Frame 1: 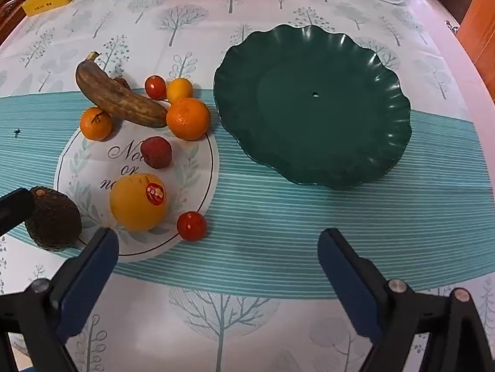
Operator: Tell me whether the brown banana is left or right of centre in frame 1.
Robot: left
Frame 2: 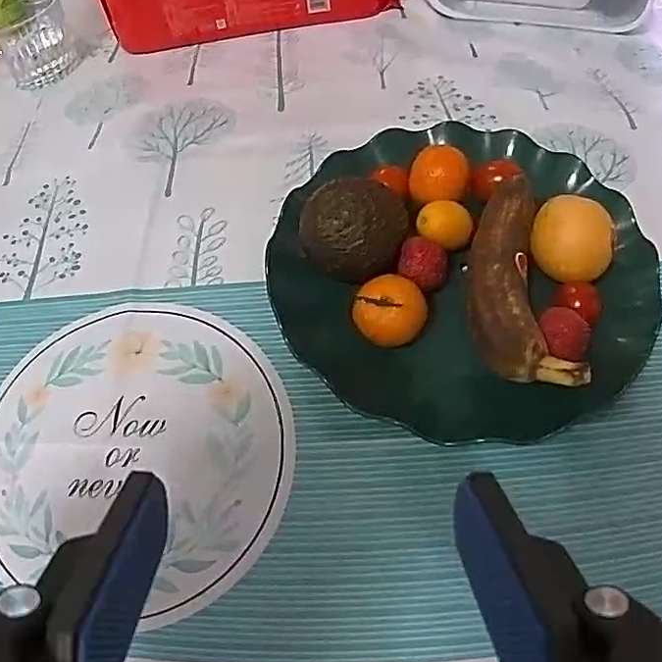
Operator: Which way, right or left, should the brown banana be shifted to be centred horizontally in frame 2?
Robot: left
